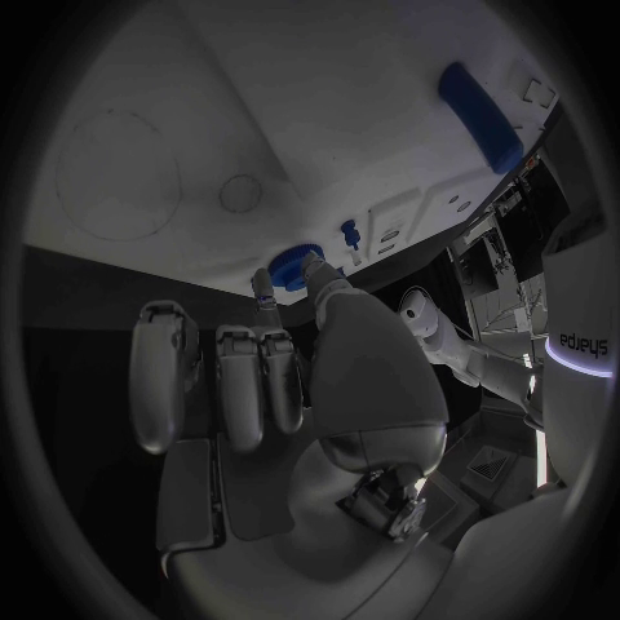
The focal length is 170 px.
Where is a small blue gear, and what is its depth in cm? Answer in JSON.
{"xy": [284, 270], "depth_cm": 16.1}
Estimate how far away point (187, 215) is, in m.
0.077
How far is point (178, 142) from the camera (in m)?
0.045
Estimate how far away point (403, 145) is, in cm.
6.5
